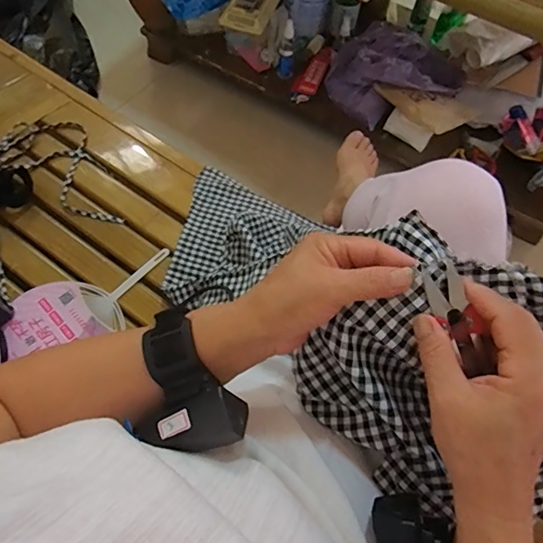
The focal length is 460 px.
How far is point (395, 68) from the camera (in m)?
1.040
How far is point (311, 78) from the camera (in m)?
1.145
